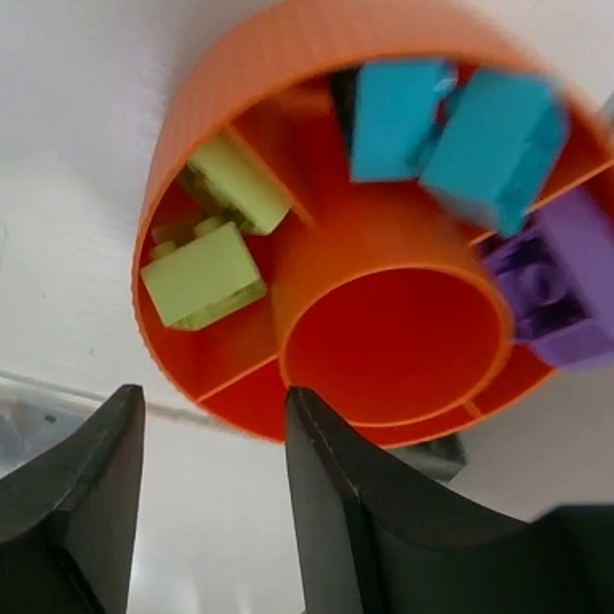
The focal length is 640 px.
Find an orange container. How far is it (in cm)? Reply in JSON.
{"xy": [383, 314], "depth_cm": 21.5}
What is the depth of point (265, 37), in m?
0.178
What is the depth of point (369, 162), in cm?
16.6
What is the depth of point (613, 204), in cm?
17.5
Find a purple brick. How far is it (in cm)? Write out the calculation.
Position in the image: (585, 307)
Opposite edges: (530, 224), (612, 363)
Apparent span = sqrt((612 - 530)**2 + (363 - 224)**2) = 161 px
Physical span ~ 4.6 cm
Distance from the camera = focal length * physical span / apparent span = 640 * 4.6 / 161 = 18.3 cm
